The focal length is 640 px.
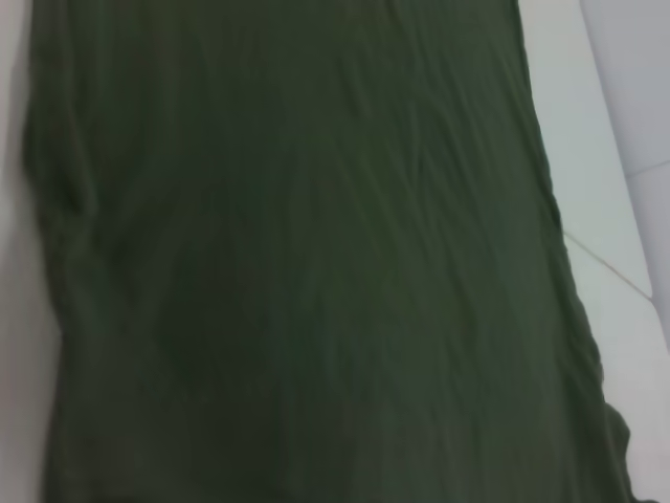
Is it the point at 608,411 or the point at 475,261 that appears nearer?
the point at 475,261

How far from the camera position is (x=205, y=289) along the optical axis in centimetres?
24.3

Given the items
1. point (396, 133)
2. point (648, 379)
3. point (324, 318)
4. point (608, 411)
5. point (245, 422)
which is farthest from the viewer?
point (648, 379)

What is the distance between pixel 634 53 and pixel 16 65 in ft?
3.286

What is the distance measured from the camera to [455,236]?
0.435m

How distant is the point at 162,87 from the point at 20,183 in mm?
78

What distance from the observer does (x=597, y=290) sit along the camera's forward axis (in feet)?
2.206

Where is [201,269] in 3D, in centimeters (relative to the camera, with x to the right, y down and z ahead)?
(-4.8, 0.5, 24.4)

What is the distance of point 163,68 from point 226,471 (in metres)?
0.159

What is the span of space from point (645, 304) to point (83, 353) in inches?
31.57

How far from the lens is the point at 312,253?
30.5 centimetres

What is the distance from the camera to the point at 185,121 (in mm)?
263

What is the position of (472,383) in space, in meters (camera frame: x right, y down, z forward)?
(0.089, 0.078, 0.393)

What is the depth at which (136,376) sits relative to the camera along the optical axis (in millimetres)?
207

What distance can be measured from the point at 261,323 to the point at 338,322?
5.4 centimetres

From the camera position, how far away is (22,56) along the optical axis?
21.5cm

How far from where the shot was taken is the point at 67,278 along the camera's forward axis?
202 mm

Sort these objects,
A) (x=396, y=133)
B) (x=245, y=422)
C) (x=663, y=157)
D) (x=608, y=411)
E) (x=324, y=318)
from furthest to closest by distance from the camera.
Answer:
1. (x=663, y=157)
2. (x=608, y=411)
3. (x=396, y=133)
4. (x=324, y=318)
5. (x=245, y=422)

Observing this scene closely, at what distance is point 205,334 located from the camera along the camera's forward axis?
0.236 m

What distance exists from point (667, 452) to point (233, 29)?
66.3 centimetres

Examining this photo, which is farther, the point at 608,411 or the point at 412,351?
the point at 608,411

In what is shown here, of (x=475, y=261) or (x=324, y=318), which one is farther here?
(x=475, y=261)

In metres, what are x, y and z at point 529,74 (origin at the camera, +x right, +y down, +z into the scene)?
(0.210, -0.189, 0.672)
